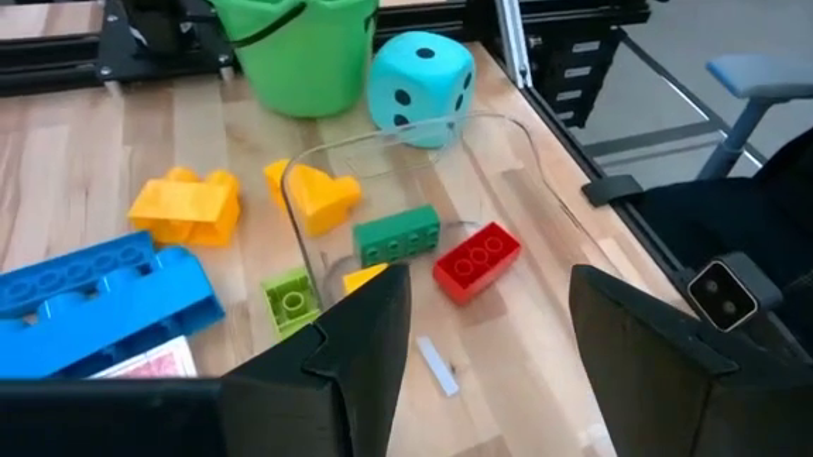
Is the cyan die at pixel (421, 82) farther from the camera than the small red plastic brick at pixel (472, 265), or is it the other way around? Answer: cyan die
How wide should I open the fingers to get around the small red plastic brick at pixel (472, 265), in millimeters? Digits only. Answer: 37
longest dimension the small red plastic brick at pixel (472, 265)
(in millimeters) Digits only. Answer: 67
